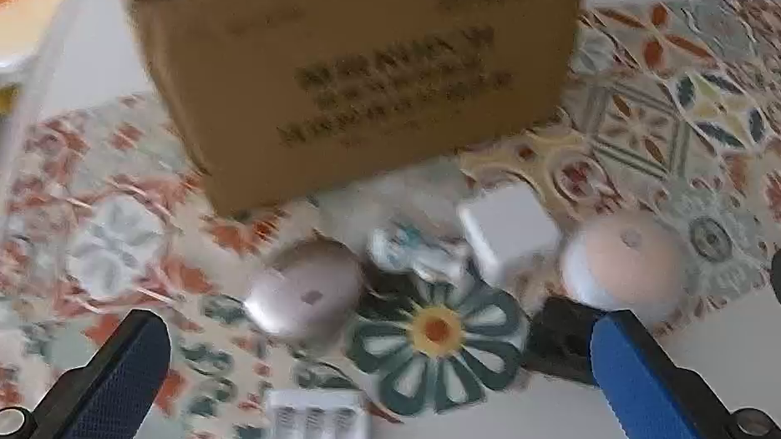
[request] For grasp planning: is the width of the silver mouse less than 0.9 in? Write 1 for yes and 0 for no.
[reply] 0
[request] For the silver mouse to end up at the round pinkish dome light, does it shift right or left?
[reply] Right.
[request] Horizontally in the image, is the white charger cube at [507, 231] on the left or the right of the open cardboard box at [362, 17]?
[reply] Right.
